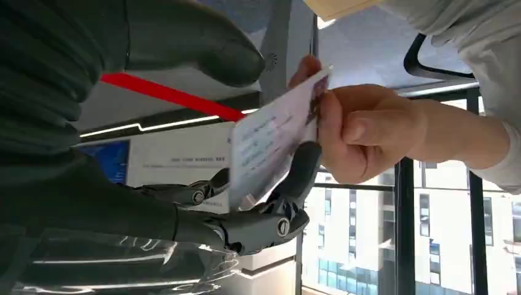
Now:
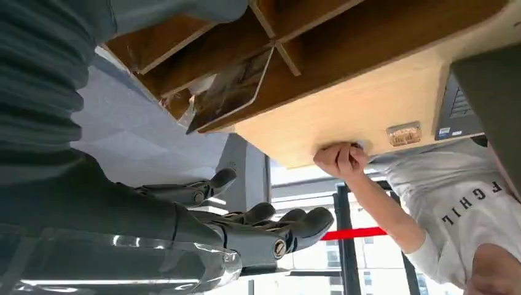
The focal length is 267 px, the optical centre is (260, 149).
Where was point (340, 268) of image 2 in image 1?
[393, 185]
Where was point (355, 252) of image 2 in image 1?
[413, 172]
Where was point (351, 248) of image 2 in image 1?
[409, 167]
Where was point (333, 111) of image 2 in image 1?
out of view
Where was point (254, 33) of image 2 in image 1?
out of view
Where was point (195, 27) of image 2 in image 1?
out of view
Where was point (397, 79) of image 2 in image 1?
out of view
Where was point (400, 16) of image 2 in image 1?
out of view
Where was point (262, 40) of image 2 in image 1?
out of view
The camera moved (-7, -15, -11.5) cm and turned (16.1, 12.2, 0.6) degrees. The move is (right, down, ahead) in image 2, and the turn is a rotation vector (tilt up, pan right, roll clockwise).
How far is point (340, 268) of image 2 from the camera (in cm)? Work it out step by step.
In image 1: (393, 185)
Lens distortion: small
Corrected for the turn = (393, 185) rotated by (-16.1, -12.2, -0.6) degrees = (336, 259)
Parallax in y = 259 - 268 = -9 px, too small to triangulate
Estimated depth ≈ 327.7 cm
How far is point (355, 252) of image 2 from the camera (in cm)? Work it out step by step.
In image 1: (413, 172)
Lens distortion: small
Corrected for the turn = (413, 172) rotated by (-16.1, -12.2, -0.6) degrees = (352, 244)
Parallax in y = 244 - 252 = -8 px, too small to triangulate
Estimated depth ≈ 318.5 cm
